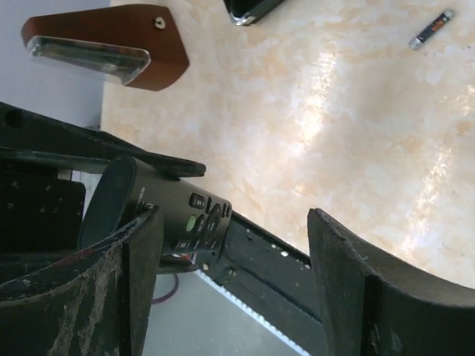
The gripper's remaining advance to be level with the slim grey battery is 22.6 cm.
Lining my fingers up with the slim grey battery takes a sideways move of 17.7 cm to the right.
